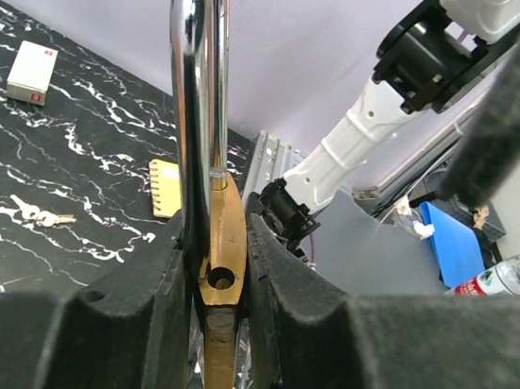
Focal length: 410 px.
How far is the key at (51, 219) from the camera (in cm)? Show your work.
Physical span ~ 4.0 cm
Endpoints: (38, 217), (71, 222)
Span in the image = sqrt((71 - 38)**2 + (222 - 217)**2) = 33 px
Distance = focal length * physical span / span in the image = 410 * 4.0 / 33 = 49.7 cm
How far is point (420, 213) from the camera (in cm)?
96.3
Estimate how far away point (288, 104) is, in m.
0.820
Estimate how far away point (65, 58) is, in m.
0.744
